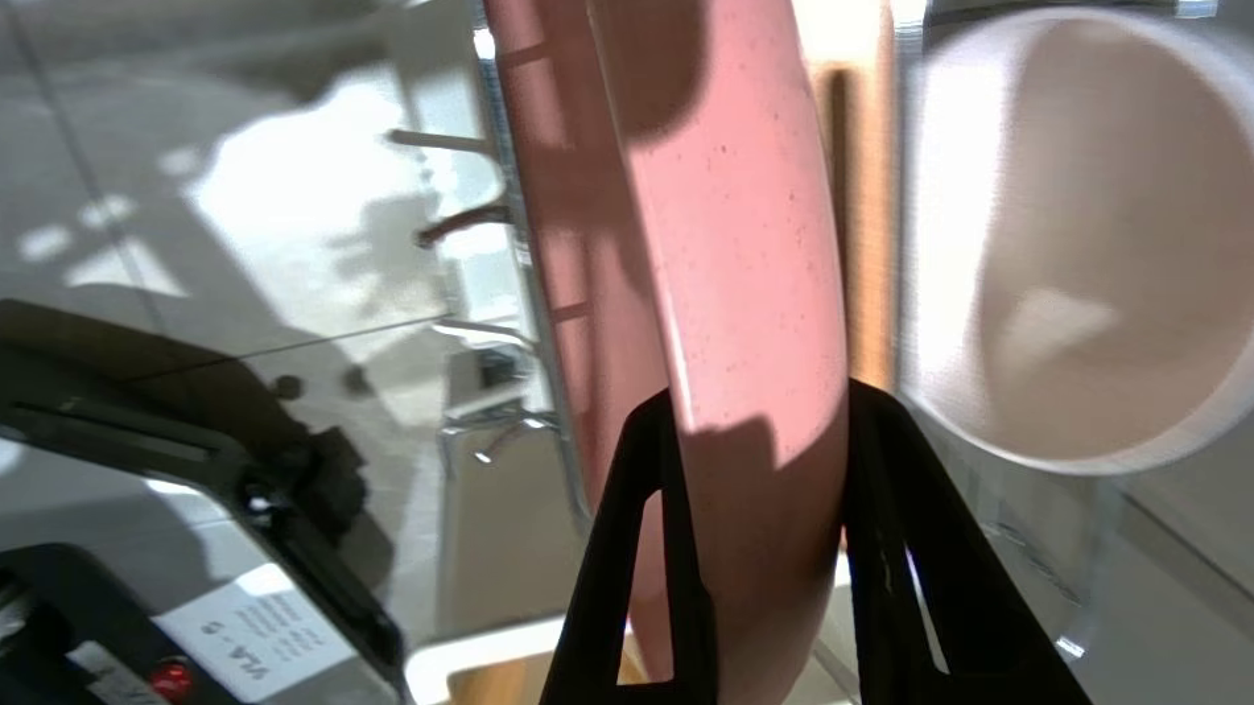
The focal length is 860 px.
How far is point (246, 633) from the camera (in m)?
0.619
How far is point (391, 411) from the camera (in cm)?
82.8
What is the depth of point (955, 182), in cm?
22.9
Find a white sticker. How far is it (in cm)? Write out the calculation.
Pixel: (251, 629)
Endpoints: (200, 664), (315, 606)
Apparent size = √((315 - 200)² + (664 - 606)²) = 129 px
Actual size ≈ 9.7 cm
Distance from the camera = focal length · actual size / apparent size = 860 · 9.7 / 129 = 64.7 cm
